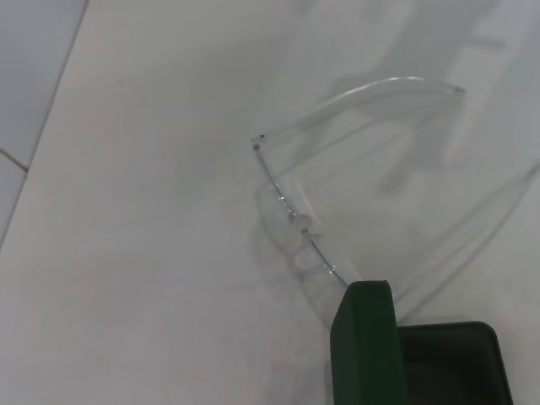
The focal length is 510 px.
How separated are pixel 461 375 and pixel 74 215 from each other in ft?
1.023

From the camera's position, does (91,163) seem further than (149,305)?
Yes

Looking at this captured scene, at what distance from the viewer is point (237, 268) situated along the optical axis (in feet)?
1.135

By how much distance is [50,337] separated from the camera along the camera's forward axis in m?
0.369

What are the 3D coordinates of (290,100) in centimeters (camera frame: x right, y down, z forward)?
(2.1, -8.3, 41.2)

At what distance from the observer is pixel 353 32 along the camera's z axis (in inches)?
16.86

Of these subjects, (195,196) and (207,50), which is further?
(207,50)

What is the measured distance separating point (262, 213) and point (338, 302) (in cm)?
8.8

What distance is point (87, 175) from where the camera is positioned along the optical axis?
44.5cm

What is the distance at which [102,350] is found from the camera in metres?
0.349

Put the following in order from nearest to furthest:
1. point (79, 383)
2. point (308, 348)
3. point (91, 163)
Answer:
point (308, 348)
point (79, 383)
point (91, 163)

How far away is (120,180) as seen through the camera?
43.0cm

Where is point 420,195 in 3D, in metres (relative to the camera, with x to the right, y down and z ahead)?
(0.099, -0.006, 0.327)

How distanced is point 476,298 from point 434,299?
0.84 inches

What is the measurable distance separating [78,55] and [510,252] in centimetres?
45.7

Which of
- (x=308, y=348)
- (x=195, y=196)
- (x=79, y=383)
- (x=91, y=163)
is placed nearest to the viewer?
(x=308, y=348)

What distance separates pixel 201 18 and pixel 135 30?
0.076 m

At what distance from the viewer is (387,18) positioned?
1.385 feet

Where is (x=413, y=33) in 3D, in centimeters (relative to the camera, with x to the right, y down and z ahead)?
(11.6, -13.4, 40.4)

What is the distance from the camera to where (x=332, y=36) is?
434mm

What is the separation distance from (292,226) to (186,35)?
25.9 cm

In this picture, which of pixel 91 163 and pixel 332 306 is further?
pixel 91 163

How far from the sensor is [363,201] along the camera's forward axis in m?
0.340
